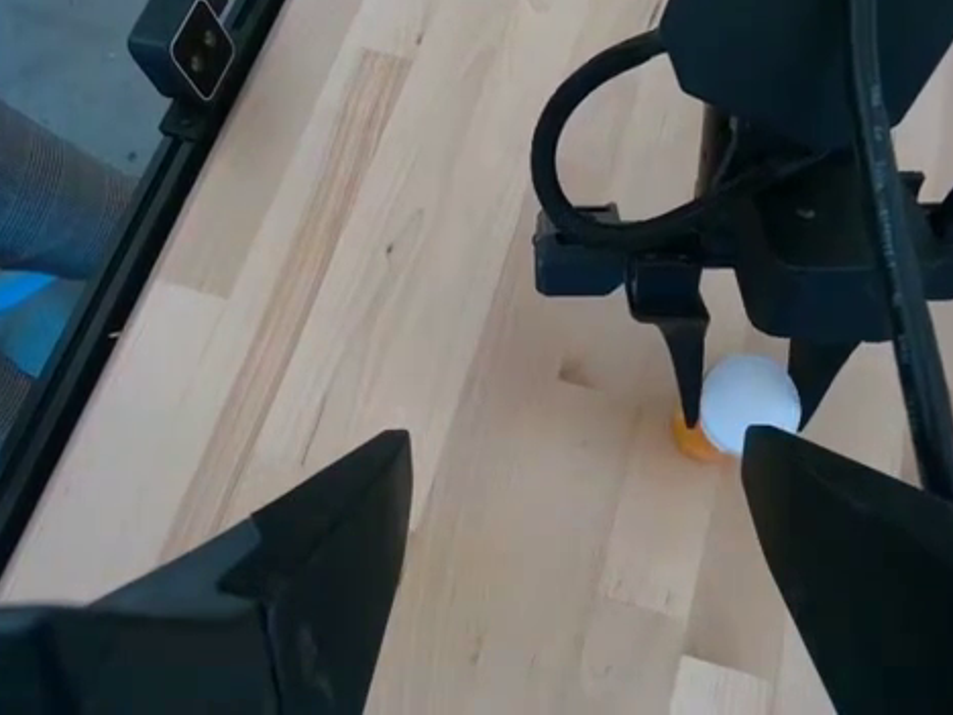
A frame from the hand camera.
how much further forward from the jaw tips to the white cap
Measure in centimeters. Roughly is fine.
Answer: Roughly 17 cm ahead of the tips.
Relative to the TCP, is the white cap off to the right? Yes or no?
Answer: Yes
